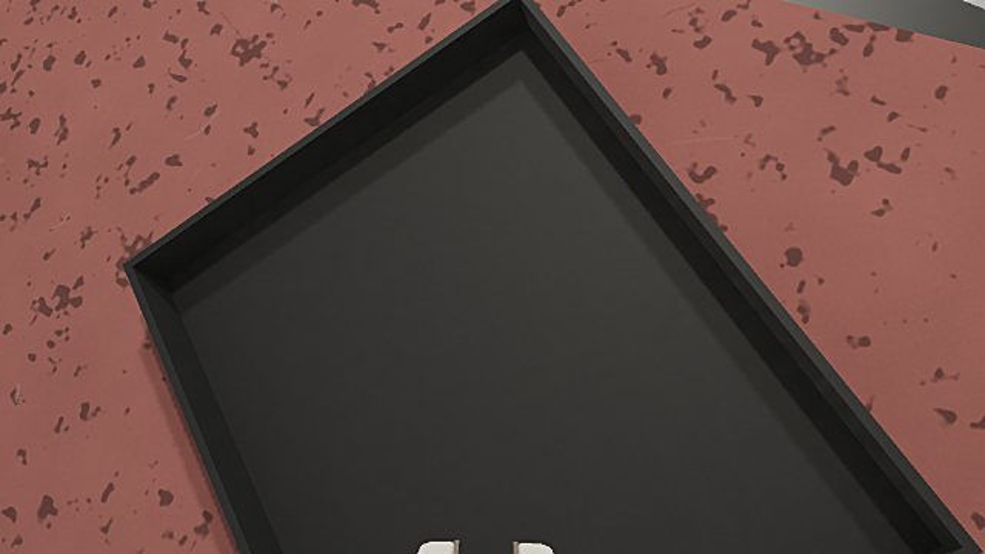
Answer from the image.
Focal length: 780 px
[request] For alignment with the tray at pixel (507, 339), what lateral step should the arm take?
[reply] 5 millimeters right.
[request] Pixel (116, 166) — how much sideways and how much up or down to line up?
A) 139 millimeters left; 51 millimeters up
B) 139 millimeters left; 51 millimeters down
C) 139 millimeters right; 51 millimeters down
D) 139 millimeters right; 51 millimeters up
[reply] A
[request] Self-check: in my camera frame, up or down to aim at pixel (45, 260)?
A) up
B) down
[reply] A
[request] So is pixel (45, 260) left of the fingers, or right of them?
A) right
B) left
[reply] B
